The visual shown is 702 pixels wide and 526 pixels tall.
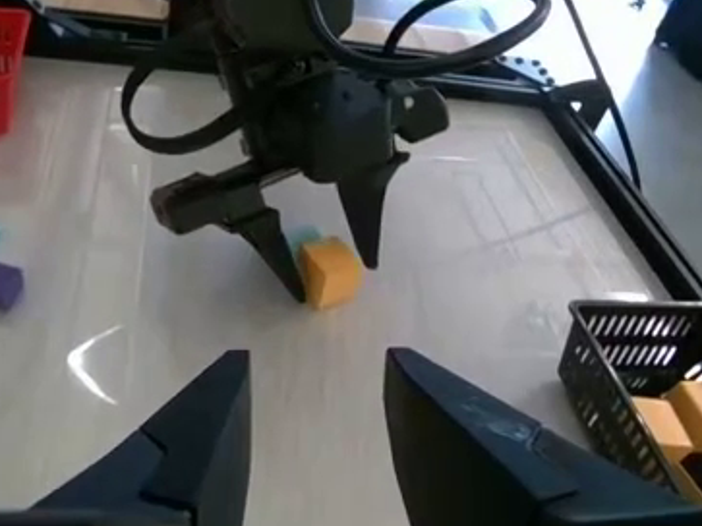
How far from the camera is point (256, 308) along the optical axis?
15.25 inches

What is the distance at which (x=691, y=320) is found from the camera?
1.317ft

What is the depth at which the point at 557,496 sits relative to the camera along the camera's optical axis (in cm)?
6.3

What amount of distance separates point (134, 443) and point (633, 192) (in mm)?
566

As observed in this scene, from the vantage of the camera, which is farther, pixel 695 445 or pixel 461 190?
pixel 461 190

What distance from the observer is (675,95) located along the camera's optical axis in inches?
114.66

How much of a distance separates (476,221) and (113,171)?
28.1 cm

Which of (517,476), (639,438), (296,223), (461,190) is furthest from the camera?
(461,190)

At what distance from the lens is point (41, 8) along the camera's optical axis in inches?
20.74

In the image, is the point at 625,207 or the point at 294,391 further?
the point at 625,207

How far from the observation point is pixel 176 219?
32.6 centimetres

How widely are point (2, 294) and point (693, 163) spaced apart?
2.617 meters

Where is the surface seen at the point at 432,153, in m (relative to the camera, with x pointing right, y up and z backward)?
(0.069, 0.095, -0.563)

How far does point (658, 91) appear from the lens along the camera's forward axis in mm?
2911

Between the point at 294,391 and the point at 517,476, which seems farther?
the point at 294,391

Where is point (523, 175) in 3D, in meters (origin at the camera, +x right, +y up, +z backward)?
(0.147, 0.077, -0.571)

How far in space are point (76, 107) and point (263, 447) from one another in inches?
13.43

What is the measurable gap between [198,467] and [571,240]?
488 mm

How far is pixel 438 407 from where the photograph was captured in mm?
84

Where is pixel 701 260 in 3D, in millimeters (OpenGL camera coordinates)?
(1051, 8, -2036)

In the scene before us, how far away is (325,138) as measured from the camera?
0.306 m

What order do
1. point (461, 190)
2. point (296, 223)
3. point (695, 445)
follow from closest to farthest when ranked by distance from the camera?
point (695, 445) < point (296, 223) < point (461, 190)

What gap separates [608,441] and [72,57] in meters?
0.524
